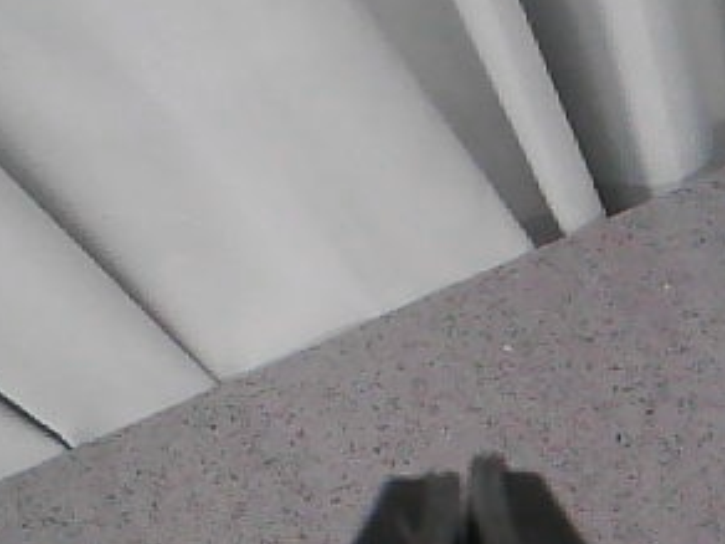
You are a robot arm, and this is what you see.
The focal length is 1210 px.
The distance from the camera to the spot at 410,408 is 62.8 centimeters.
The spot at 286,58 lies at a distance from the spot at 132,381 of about 21.5 centimeters.
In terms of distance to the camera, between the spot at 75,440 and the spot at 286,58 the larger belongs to the spot at 75,440.
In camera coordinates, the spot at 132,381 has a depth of 66.8 centimeters.
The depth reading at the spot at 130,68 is 54.6 centimeters.
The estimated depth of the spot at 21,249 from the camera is 58.0 centimeters.
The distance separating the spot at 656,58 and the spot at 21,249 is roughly 32.3 centimeters.
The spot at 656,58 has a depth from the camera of 61.0 centimeters.
